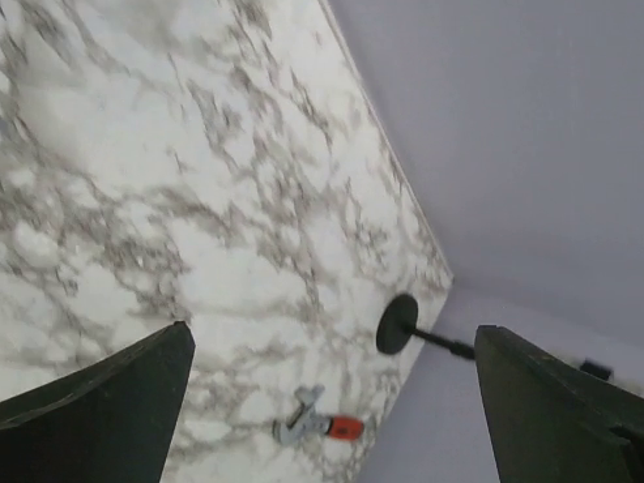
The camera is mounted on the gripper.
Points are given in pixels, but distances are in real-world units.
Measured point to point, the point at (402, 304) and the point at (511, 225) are 21.3 cm apart.
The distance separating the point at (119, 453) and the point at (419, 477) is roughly 89.8 cm.
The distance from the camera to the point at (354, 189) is 65.4 cm.
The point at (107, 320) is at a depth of 42.5 cm.
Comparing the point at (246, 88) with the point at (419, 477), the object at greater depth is the point at (419, 477).
